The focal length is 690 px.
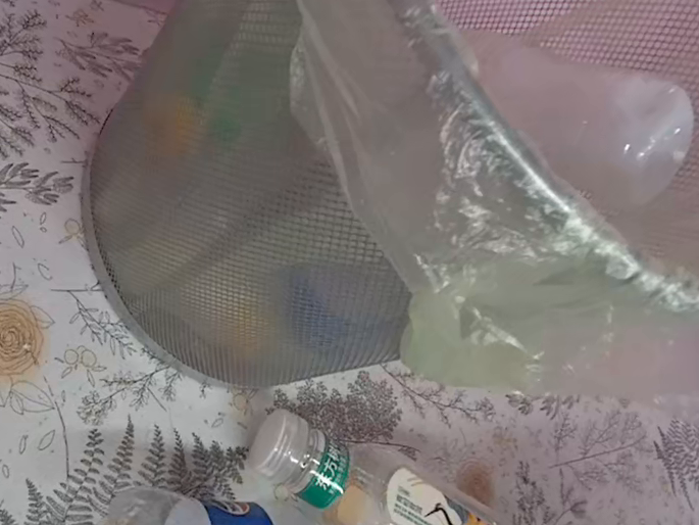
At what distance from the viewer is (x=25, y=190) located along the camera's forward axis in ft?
1.260

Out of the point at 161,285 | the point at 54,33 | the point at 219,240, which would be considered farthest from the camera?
the point at 54,33

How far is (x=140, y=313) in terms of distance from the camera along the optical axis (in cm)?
38.5

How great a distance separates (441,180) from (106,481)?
0.897 feet

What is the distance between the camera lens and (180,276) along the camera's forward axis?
335 mm

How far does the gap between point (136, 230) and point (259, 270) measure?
0.089 m

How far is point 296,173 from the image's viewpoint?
0.828 feet

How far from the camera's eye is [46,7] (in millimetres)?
429

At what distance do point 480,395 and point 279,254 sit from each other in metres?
0.349

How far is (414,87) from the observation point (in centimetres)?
19.1

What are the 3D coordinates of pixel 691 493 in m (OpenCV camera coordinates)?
(0.317, 0.207, 0.744)

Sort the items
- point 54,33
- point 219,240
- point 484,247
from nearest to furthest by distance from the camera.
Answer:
point 484,247 → point 219,240 → point 54,33

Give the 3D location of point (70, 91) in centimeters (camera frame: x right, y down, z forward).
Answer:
(-18.5, -10.5, 42.3)

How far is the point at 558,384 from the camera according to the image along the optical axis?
26.0 cm

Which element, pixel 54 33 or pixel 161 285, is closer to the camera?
pixel 161 285

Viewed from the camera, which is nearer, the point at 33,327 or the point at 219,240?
the point at 219,240

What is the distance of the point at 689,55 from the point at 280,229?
0.757 ft

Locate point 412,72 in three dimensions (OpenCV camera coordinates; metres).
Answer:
(0.015, -0.047, 0.189)

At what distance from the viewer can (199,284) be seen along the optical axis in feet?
1.086

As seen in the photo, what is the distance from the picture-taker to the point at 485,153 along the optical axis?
7.52 inches

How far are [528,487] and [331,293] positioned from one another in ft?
1.217

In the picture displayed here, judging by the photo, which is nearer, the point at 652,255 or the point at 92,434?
the point at 652,255
